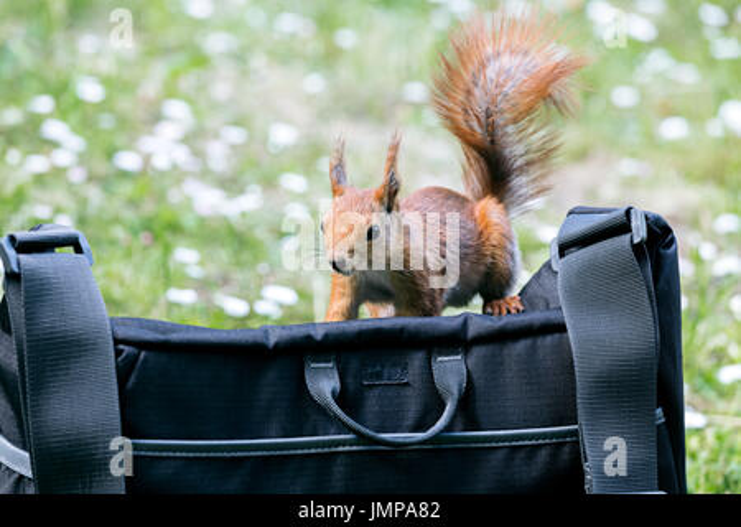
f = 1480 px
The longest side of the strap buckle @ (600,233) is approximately 2in.
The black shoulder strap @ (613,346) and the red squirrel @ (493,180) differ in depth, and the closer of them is the black shoulder strap.
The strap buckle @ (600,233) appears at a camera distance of 32in.
